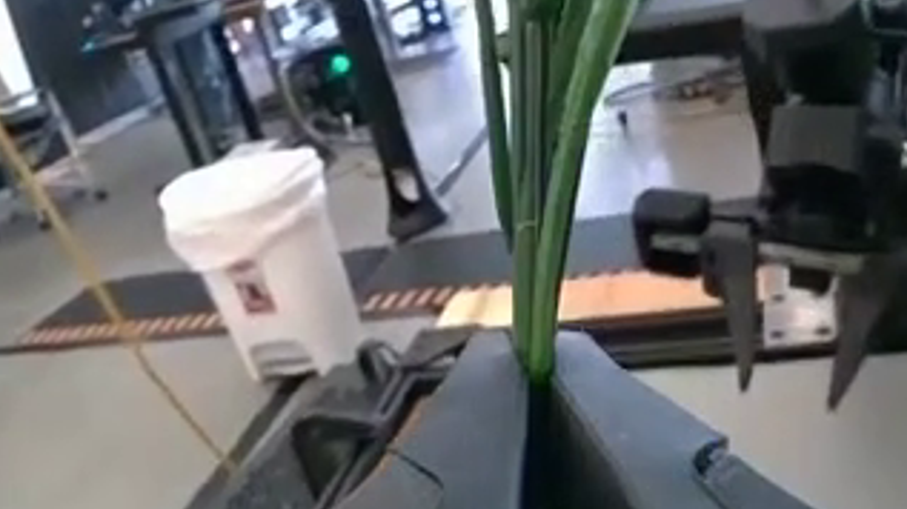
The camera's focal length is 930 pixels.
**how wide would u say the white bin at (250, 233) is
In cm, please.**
37.1

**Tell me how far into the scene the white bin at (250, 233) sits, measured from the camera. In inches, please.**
96.3

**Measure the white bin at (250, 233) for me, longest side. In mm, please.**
650

